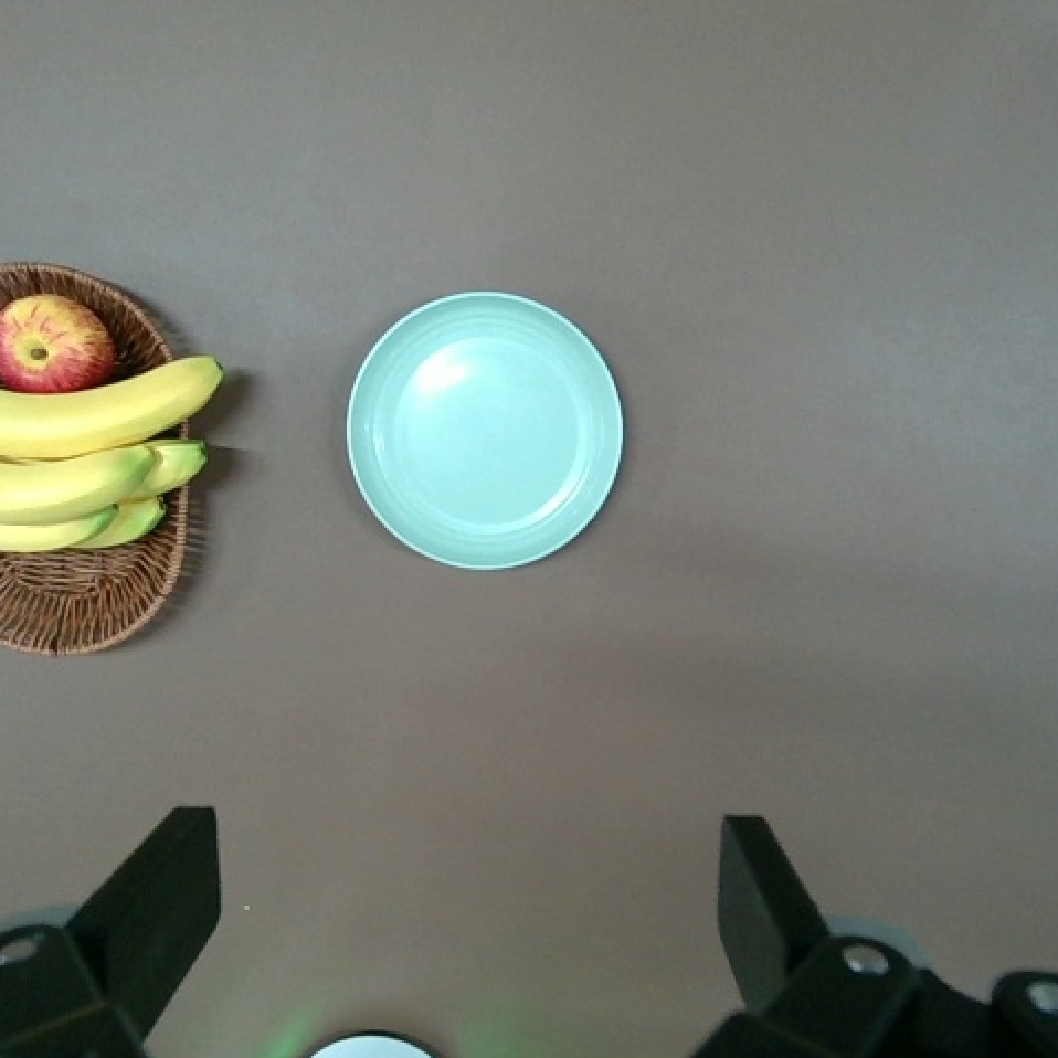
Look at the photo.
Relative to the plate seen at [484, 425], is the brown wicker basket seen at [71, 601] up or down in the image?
down
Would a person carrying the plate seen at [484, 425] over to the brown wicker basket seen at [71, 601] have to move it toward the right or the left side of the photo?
left
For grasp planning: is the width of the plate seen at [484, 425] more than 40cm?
No
